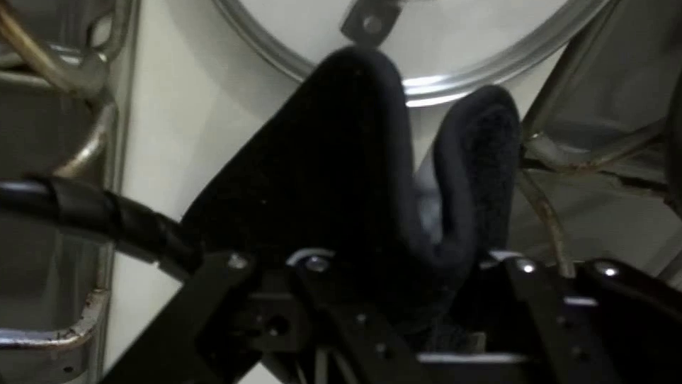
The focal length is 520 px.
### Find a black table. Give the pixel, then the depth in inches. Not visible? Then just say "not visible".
not visible

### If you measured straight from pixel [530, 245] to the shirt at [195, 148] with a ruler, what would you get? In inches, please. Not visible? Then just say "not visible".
not visible

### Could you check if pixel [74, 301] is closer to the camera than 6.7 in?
No

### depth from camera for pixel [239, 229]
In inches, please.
6.0 in

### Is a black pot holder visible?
Yes

